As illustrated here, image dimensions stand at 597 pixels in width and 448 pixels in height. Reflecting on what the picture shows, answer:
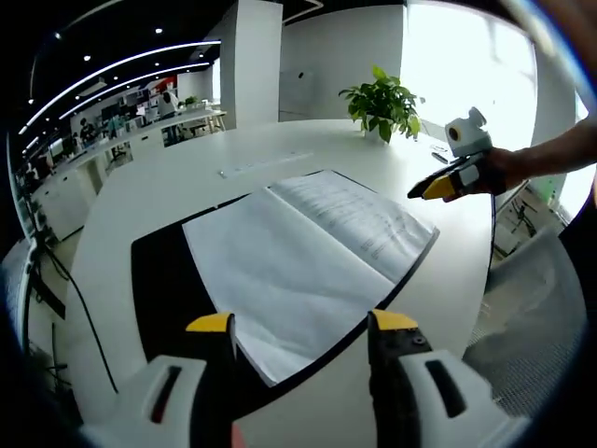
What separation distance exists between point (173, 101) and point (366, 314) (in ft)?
15.785

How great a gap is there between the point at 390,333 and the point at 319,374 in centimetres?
11.6

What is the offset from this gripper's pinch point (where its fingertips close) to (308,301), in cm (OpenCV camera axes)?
(0.4, 2.7, 9.2)

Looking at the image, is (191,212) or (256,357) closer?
(256,357)

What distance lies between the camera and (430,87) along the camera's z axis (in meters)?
1.543

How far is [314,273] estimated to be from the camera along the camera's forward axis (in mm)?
236

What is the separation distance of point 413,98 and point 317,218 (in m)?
0.804

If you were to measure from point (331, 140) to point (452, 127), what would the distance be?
59.6 cm

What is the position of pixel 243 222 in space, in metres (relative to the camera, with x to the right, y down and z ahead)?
(-0.093, -0.003, 0.309)

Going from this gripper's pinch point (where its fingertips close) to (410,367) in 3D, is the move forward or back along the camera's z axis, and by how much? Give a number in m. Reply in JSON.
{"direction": "back", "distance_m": 0.067}

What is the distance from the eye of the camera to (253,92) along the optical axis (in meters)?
2.304

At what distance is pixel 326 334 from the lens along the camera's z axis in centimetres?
17.7

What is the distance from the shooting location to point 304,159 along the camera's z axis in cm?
56.0

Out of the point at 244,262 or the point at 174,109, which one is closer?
the point at 244,262

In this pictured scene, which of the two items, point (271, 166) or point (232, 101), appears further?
point (232, 101)

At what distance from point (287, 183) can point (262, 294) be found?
0.822 feet

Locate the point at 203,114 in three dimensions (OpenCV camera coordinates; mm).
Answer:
(-1256, -1416, 2025)

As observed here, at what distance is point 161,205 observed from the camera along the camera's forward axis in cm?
35.0

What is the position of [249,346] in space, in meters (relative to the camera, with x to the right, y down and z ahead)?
(-0.051, 0.121, 0.163)

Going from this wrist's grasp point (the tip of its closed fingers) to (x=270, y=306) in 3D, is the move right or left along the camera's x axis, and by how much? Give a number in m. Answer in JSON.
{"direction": "left", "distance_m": 0.038}

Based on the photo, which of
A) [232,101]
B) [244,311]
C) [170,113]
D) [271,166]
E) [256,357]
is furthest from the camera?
[170,113]

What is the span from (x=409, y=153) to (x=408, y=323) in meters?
0.871

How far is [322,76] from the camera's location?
2434 millimetres

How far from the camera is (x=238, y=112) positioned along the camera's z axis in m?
2.357

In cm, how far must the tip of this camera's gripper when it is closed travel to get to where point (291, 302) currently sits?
9.5

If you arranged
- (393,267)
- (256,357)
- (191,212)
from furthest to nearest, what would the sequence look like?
(191,212) → (393,267) → (256,357)

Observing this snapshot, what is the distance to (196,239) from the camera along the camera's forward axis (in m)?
0.277
